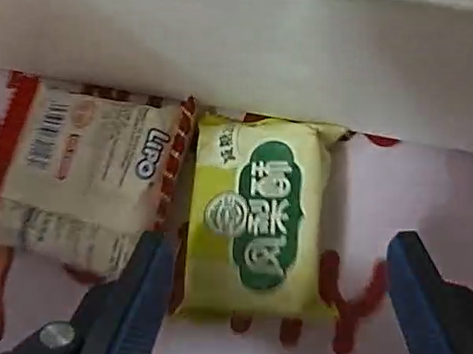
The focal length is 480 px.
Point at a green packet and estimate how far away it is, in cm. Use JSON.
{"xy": [253, 257], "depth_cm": 13.2}
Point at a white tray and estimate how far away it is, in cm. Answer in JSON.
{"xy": [389, 52], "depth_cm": 10.1}
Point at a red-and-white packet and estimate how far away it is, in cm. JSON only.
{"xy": [82, 172], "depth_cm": 15.4}
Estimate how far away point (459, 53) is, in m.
0.093
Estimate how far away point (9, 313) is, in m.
0.151
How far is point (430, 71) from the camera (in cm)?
10.4
